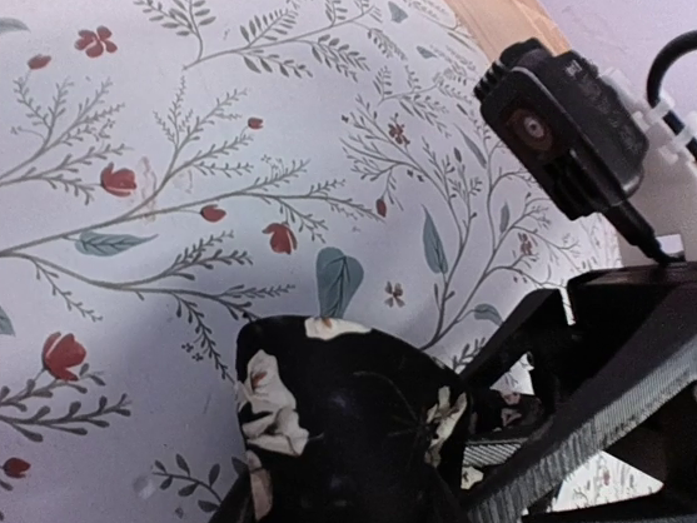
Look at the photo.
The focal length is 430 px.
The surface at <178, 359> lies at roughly 105 mm from the camera.
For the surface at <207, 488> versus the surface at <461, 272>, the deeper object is the surface at <461, 272>.
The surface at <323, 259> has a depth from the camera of 147 mm.
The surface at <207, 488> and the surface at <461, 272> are 142 mm apart.
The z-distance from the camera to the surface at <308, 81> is 180 mm.
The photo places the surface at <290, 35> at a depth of 186 mm.
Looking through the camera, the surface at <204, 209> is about 127 mm away.
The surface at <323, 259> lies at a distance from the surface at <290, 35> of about 117 mm.
